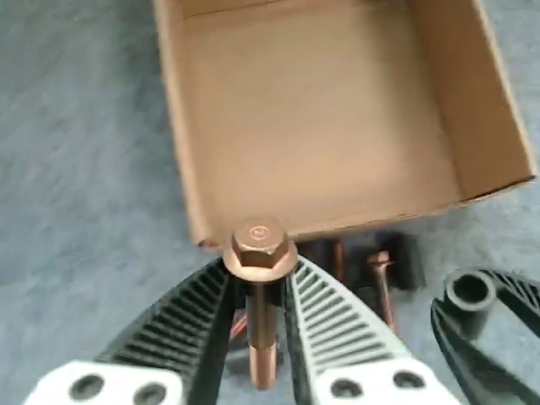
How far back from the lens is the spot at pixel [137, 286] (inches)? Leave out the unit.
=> 9.7
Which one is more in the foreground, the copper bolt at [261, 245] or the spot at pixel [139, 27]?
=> copper bolt at [261, 245]
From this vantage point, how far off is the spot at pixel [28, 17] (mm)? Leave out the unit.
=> 289
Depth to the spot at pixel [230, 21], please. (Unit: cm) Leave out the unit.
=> 28.5
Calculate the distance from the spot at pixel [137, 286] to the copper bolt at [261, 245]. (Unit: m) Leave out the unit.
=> 0.165
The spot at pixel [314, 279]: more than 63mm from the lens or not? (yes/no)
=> Yes.
